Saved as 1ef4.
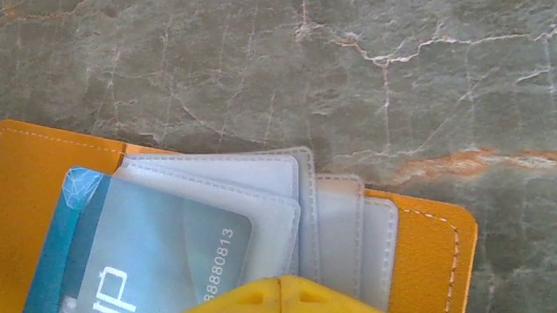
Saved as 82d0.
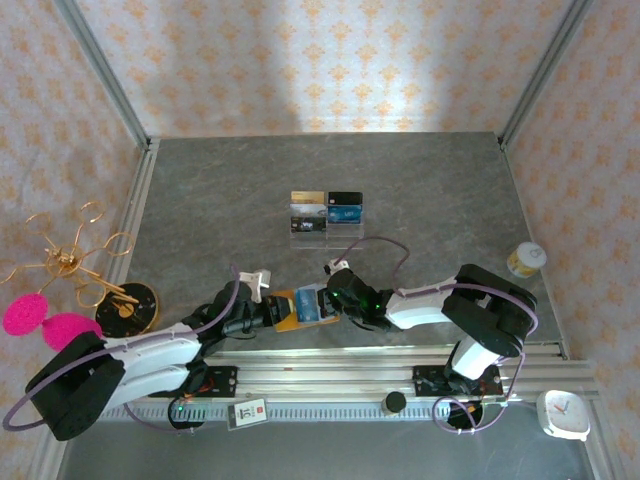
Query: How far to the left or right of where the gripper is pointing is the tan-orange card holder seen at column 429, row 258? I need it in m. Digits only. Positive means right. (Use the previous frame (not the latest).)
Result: 0.031
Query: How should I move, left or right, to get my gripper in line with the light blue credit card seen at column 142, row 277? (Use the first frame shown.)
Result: left
